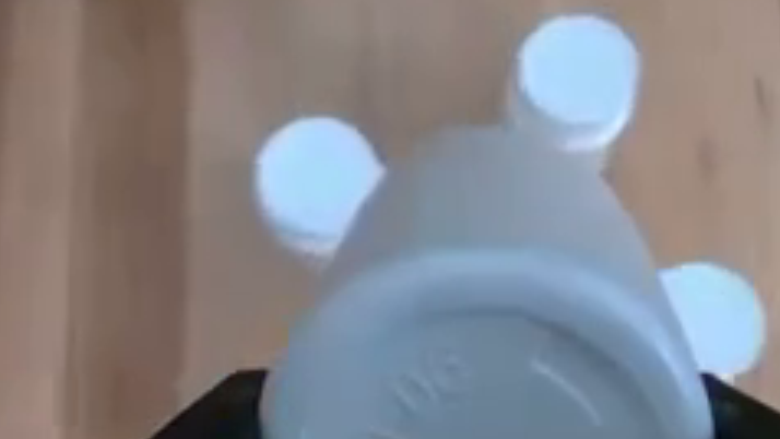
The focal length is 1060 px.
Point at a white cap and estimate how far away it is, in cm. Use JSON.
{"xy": [575, 70], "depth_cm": 31.9}
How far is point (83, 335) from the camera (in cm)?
37.9
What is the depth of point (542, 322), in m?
0.083
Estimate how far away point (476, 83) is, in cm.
39.4
